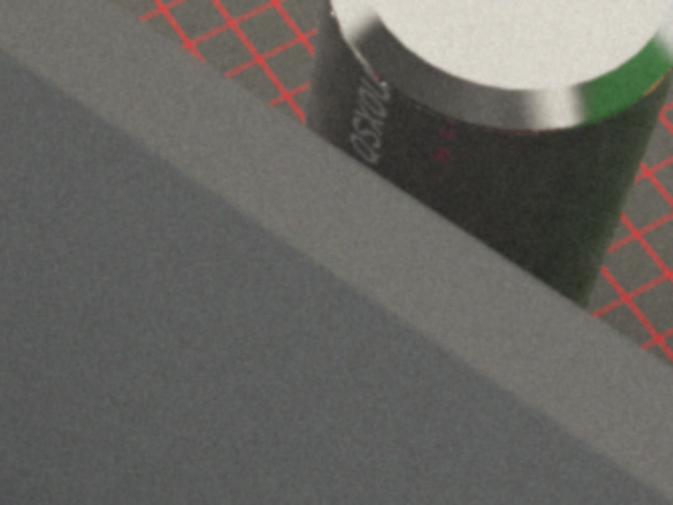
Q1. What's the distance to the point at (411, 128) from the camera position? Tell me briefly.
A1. That's 34 cm.

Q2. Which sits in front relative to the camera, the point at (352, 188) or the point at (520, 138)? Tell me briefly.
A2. It's the point at (352, 188).

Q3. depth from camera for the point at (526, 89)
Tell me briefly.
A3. About 33 cm.

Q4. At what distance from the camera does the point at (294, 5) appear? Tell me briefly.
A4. 50 cm or so.

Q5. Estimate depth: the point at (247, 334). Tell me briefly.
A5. Close to 23 cm.

